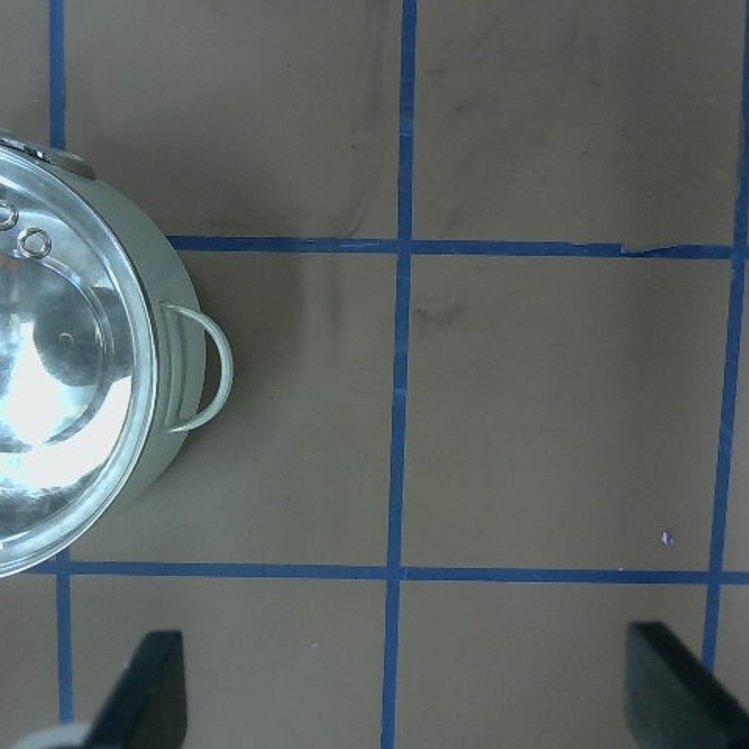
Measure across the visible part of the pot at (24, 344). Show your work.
Physical size ≈ 22.4 cm
Edges: (37, 145), (37, 562)
Apparent size = 562 - 145 = 417 px
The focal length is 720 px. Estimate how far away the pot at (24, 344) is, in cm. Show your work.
Distance from the camera = focal length * physical size / apparent size = 720 * 22.4 / 417 = 38.7 cm
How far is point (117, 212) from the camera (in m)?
0.401
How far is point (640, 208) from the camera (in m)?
0.506
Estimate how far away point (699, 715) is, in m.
0.114
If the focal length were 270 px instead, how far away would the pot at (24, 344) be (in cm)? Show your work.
Distance from the camera = focal length * physical size / apparent size = 270 * 22.4 / 417 = 14.5 cm
